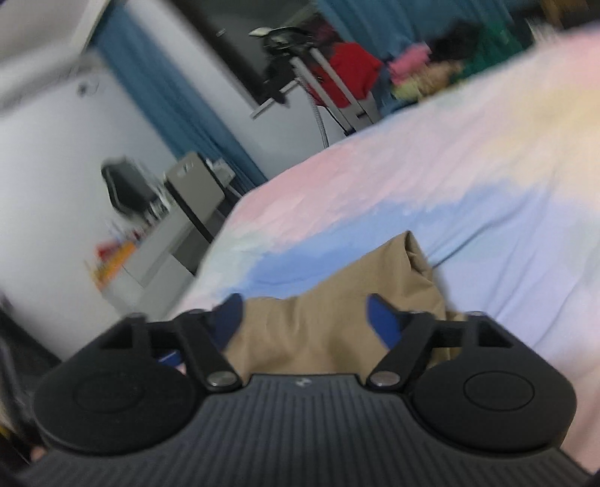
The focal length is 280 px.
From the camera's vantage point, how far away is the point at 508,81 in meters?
0.352

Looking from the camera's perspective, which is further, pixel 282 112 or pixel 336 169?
pixel 282 112

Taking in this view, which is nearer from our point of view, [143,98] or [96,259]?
[96,259]

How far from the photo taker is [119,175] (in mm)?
1512

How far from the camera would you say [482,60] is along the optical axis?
78.8cm

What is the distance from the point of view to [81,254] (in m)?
1.206

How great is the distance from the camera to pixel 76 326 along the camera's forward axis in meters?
1.062

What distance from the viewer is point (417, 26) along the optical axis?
1.090 meters

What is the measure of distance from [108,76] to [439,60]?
234.3 cm

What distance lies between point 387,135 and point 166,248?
47.58 inches

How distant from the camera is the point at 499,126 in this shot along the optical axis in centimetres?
31.2

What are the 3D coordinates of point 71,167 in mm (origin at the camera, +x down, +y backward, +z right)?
(-416, -1250, -1472)

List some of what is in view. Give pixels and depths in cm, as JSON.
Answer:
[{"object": "grey desk", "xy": [176, 232], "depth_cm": 139.2}, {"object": "black chair", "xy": [128, 187], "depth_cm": 155.3}]

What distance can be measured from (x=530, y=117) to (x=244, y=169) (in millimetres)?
1928

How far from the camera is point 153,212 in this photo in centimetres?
166.0

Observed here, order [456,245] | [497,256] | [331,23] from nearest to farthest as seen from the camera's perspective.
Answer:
[497,256] → [456,245] → [331,23]

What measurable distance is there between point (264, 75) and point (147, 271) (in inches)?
57.13

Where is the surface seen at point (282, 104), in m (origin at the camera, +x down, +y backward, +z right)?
(-0.843, -1.686, -0.151)
